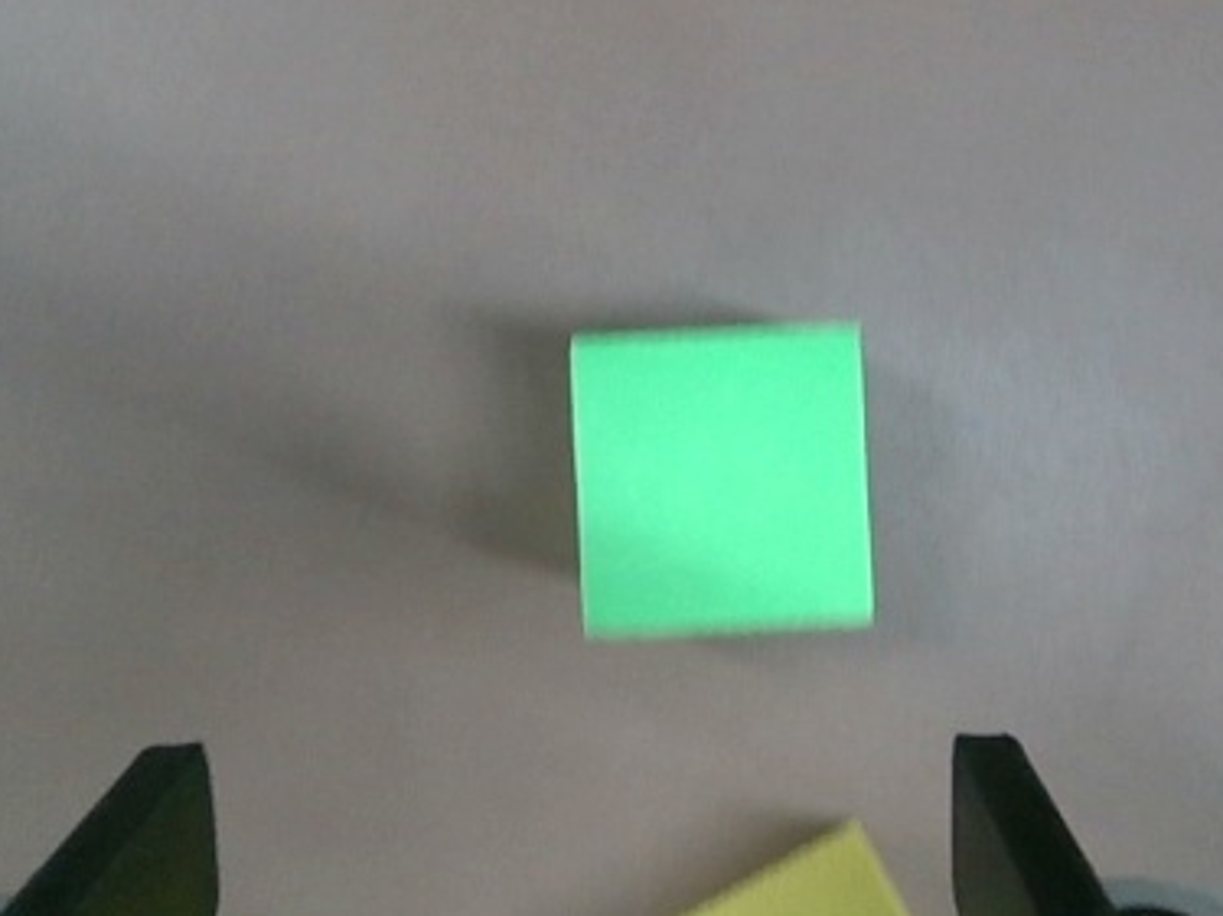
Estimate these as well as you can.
The width across the green block at 719,454 works out to 59 mm.
